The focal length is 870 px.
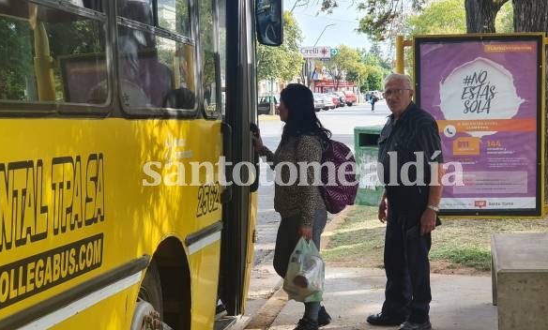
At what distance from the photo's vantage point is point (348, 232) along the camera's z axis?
11673 millimetres

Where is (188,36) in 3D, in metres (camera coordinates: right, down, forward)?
(-0.46, -0.69, 4.68)

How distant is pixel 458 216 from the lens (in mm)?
7593

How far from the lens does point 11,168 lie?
2.60 m

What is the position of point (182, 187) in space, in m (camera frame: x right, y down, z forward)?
(-0.47, 0.12, 4.48)

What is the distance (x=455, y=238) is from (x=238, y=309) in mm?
4902

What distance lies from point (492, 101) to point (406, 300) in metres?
2.16

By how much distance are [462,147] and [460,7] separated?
55691 millimetres

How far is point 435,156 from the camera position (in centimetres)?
586

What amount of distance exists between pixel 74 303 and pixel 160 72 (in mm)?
1460

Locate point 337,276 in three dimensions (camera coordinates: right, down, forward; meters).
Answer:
(0.62, 1.08, 8.46)

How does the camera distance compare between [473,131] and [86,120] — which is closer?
[86,120]

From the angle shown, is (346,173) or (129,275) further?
(346,173)

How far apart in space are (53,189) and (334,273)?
19.7 ft

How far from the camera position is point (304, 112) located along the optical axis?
18.9 ft

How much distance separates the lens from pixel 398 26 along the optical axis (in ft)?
56.1

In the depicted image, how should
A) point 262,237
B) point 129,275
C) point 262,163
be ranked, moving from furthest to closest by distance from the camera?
point 262,163
point 262,237
point 129,275

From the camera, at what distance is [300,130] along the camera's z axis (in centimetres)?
575

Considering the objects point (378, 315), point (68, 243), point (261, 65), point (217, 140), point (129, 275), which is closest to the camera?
point (68, 243)

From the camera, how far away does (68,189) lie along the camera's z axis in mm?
2996

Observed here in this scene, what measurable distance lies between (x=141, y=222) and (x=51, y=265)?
3.11 ft

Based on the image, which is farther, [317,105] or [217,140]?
[317,105]

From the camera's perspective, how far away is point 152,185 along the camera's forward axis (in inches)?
156
